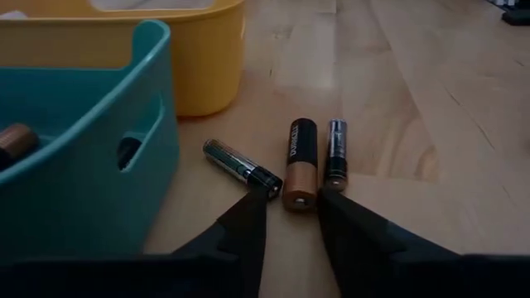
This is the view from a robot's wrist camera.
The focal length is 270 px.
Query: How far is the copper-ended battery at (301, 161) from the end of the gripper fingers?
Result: 1.6 cm
